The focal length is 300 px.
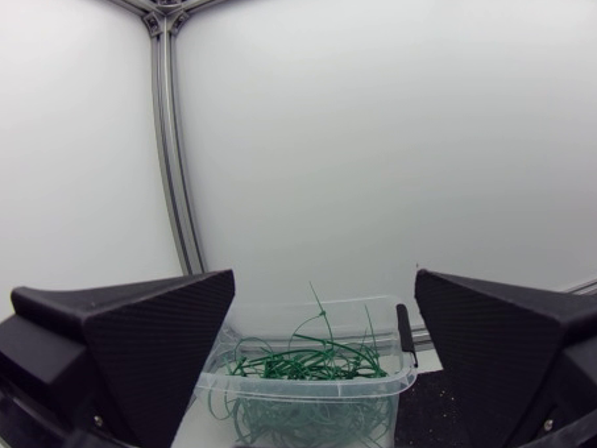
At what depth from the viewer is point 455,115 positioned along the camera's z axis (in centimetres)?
44.4

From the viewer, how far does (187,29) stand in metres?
0.51

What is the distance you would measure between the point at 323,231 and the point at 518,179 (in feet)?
1.26

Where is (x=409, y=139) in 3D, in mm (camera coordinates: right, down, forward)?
(189, -145, 473)

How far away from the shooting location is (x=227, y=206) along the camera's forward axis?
57.7 cm

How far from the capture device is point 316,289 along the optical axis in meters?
0.57

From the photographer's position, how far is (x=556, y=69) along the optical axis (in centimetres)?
36.3

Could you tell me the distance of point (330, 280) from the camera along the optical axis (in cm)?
56.4

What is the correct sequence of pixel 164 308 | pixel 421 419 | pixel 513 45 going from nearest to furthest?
1. pixel 164 308
2. pixel 421 419
3. pixel 513 45

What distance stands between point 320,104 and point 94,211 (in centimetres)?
41.5

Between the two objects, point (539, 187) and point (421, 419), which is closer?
point (421, 419)

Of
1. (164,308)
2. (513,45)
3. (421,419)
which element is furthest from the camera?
(513,45)

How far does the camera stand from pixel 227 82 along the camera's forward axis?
52.1 centimetres

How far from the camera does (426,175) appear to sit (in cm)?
48.1

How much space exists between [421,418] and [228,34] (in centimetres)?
74.3

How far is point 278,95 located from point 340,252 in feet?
1.02

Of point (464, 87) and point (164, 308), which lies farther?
point (464, 87)

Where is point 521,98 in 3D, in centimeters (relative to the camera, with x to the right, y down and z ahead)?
(41.0, -22.7, 40.3)

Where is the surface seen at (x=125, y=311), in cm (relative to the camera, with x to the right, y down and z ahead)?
(-3.6, 1.9, 5.3)

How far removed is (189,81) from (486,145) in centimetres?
59.5

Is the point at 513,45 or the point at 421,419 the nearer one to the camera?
the point at 421,419

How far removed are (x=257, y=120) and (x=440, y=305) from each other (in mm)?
506

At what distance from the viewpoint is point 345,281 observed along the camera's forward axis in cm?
55.8
